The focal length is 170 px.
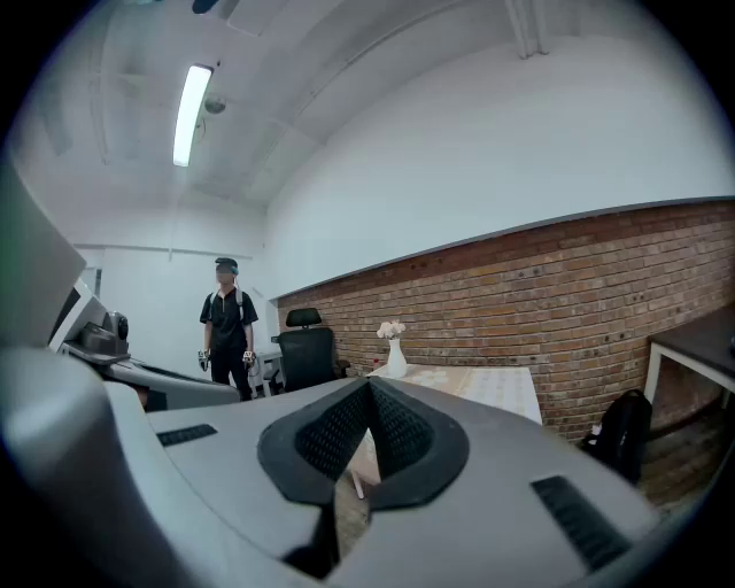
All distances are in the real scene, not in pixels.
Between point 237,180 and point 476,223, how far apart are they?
3.17m

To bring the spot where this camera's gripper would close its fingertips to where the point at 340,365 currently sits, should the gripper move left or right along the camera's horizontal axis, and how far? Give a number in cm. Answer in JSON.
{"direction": "left", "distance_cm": 21.6}

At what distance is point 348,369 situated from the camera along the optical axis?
1.58 m

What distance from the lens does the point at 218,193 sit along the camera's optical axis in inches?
83.87

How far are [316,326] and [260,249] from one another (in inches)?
75.36

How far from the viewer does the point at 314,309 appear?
1.73 m

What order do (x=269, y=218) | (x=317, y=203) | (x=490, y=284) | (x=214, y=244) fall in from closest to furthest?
(x=490, y=284), (x=317, y=203), (x=214, y=244), (x=269, y=218)

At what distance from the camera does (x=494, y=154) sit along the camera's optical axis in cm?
68.5

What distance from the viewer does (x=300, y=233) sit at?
1900 millimetres

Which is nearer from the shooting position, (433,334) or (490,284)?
(490,284)

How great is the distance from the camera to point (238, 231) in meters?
2.44

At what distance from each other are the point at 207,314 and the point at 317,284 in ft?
3.79

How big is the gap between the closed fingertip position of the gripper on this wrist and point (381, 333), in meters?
0.82

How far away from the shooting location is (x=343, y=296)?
1623 millimetres

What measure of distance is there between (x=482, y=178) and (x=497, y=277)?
0.56m

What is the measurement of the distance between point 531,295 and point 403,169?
44.27 inches

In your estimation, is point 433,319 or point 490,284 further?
point 433,319

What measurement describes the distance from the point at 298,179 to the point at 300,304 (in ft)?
5.62

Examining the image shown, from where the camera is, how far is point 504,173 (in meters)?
0.67

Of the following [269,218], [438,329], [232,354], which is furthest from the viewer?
[269,218]

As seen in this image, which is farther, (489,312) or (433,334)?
(433,334)

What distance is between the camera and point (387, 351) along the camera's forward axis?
1.31 metres

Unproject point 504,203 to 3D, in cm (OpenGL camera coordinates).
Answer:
(69.0, 45.2, -69.5)

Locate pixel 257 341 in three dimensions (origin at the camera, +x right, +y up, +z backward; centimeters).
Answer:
(-174.3, -77.0, -239.7)

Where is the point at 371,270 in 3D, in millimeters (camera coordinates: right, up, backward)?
(19, 182, -1415)

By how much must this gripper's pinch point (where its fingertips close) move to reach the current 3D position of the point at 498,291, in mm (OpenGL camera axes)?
(737, 61, -739)

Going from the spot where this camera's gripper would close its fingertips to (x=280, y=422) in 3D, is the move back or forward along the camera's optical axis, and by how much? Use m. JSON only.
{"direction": "back", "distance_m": 0.053}
